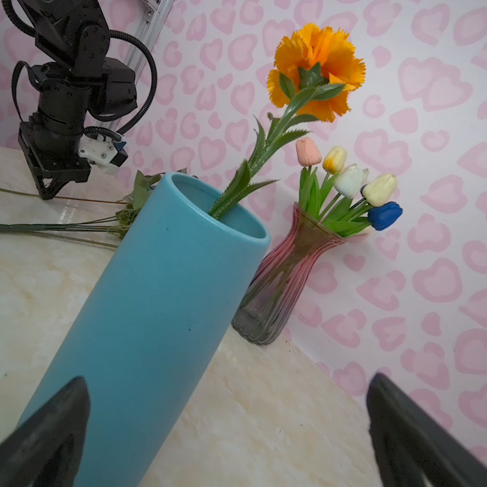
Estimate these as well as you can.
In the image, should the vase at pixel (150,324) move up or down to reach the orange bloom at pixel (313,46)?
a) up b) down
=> a) up
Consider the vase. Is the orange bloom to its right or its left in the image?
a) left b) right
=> b) right
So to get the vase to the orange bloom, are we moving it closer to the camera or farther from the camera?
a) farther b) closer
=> a) farther
